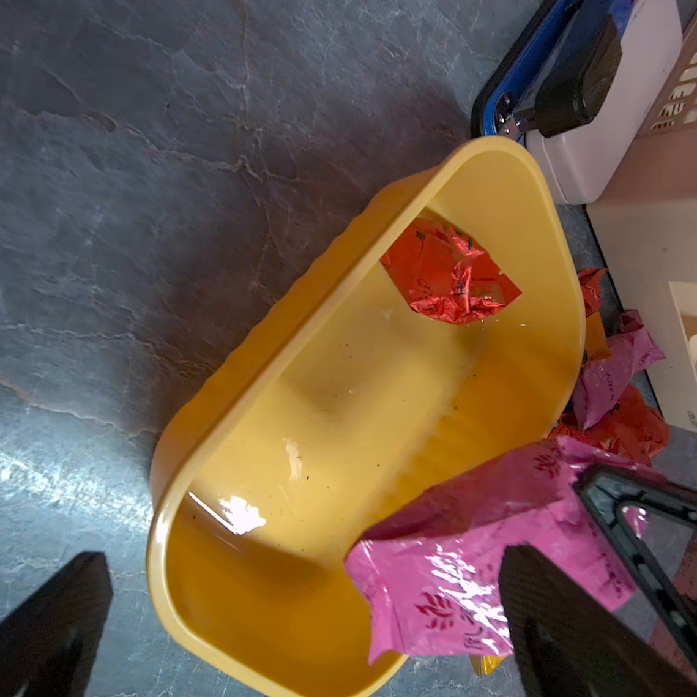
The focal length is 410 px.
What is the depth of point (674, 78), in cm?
34.0
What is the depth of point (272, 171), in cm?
20.0
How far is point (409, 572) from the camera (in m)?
0.149
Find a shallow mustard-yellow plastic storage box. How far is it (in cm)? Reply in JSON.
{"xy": [361, 400], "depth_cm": 24.7}
